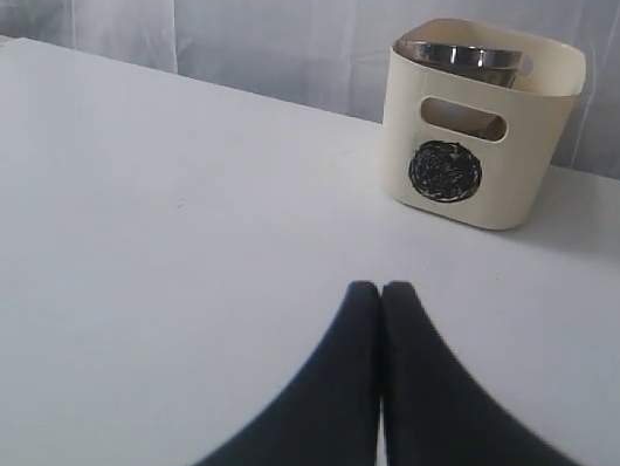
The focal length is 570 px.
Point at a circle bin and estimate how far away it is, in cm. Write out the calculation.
Pixel: (480, 124)
Edge pixels: (386, 101), (556, 143)
Span in pixels = √((556 − 386)² + (143 − 101)²) = 175 px
Real span ≈ 15.4 cm
Depth = focal length × real span / span in pixels = 570 × 15.4 / 175 = 50.2 cm
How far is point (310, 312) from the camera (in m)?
0.402
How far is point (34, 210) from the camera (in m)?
0.458
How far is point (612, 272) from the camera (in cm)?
51.7
